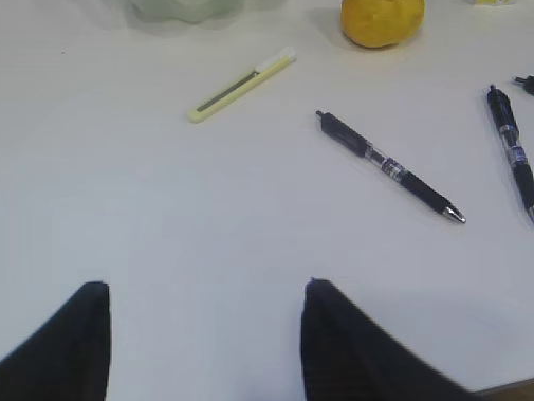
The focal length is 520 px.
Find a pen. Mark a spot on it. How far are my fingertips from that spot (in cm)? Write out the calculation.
Where the fingertips would meet: pixel (206, 319), depth: about 12.0 cm
Pen: pixel (333, 127), depth: about 43.8 cm
Ahead = object depth - fingertip depth = 43.8 - 12.0 = 31.8 cm
Right of the fingertips: about 11.3 cm
Down from the fingertips: about -7.8 cm
Total distance = sqrt(ahead^2 + right^2 + down^2) = sqrt(31.8^2 + 11.3^2 + (-7.8)^2) = 34.6 cm
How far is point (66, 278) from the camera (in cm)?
37.1
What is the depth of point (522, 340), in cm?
33.1
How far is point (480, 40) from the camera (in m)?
0.509
